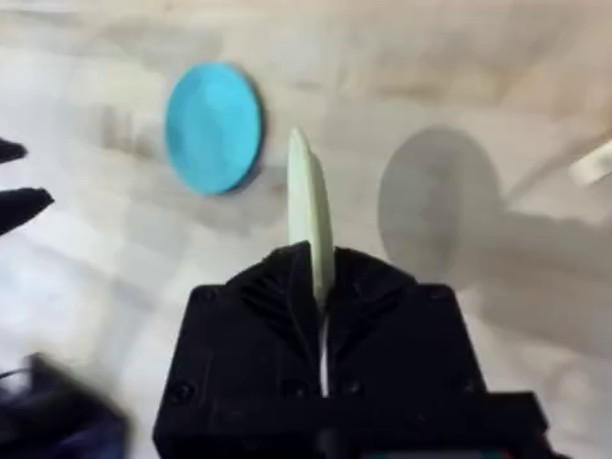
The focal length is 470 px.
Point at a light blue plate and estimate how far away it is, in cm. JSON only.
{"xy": [214, 112], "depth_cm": 42.1}
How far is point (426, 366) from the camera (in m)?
0.117
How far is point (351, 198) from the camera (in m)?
0.365
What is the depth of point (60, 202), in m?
0.565
